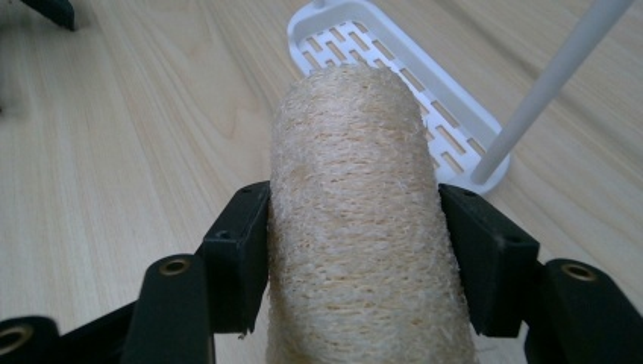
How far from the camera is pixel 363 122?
0.09 metres

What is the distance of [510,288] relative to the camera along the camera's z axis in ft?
0.23

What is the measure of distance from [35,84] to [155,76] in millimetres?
85

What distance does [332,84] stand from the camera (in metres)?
0.09

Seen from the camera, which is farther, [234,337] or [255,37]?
[255,37]

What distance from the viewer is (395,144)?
84 mm

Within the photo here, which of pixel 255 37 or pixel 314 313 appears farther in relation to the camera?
pixel 255 37

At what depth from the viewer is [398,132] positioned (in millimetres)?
87

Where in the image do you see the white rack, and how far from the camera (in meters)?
[455, 129], 0.186 meters

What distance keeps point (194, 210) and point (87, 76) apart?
139 mm

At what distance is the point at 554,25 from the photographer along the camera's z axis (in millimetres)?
225

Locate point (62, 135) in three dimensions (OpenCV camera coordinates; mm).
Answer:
(-159, -29, 202)

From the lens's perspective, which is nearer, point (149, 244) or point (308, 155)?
point (308, 155)

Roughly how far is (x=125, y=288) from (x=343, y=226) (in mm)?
133

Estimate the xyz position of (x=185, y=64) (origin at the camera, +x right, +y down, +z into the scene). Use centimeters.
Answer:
(-9.2, -8.1, 22.4)

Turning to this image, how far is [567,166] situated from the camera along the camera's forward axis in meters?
0.17

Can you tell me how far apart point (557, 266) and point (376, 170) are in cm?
4.2

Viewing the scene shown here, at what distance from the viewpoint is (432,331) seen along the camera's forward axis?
0.220 ft
